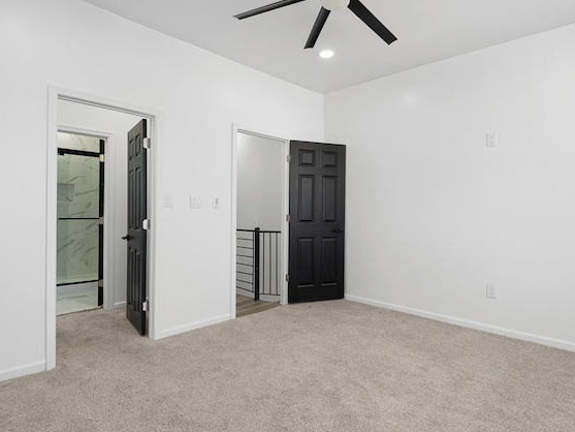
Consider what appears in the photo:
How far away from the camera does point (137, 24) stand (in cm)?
330

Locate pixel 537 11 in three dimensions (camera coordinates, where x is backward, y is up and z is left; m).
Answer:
(-2.92, 1.68, -2.06)

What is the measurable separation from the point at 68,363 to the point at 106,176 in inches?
91.3

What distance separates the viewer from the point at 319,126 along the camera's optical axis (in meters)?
5.18

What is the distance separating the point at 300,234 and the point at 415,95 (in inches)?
85.4

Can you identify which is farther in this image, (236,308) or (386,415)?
(236,308)

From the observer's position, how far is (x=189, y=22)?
128 inches

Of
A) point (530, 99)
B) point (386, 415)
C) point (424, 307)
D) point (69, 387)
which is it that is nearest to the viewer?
point (386, 415)

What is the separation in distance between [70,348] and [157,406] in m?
1.41

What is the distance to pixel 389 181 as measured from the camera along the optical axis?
4.48 m

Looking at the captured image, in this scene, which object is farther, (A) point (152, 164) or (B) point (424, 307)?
(B) point (424, 307)

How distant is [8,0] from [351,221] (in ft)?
13.0

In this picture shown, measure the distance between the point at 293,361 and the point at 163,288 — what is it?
1.44 meters

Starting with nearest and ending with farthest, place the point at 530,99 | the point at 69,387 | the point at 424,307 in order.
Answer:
the point at 69,387, the point at 530,99, the point at 424,307

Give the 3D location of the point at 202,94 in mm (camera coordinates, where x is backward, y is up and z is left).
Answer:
(-3809, 1256, 871)

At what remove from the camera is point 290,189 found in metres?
4.70

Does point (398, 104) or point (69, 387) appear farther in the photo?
point (398, 104)

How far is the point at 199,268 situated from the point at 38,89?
6.64 ft

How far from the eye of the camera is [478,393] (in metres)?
2.39

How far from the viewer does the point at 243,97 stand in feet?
13.7

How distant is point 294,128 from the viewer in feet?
15.8

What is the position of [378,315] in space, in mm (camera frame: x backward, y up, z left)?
(-4184, -1145, -1049)

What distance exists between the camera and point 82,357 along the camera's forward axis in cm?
303
